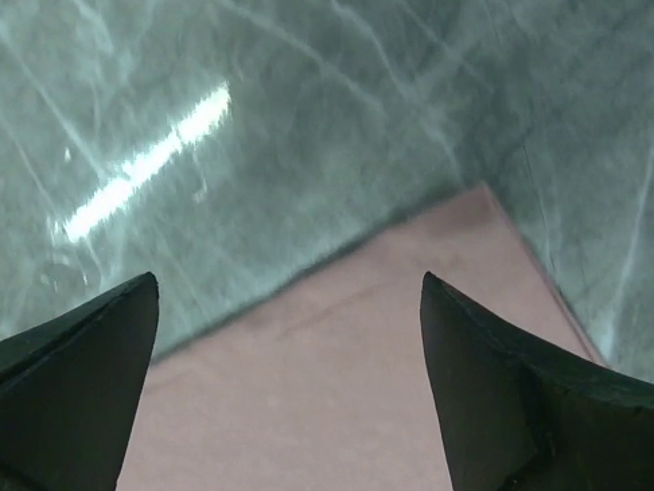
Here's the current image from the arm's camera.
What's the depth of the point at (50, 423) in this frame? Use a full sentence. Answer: In camera coordinates, the point at (50, 423) has a depth of 88 mm.
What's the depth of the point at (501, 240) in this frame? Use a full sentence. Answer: In camera coordinates, the point at (501, 240) has a depth of 173 mm.
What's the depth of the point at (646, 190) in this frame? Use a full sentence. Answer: In camera coordinates, the point at (646, 190) has a depth of 163 mm.
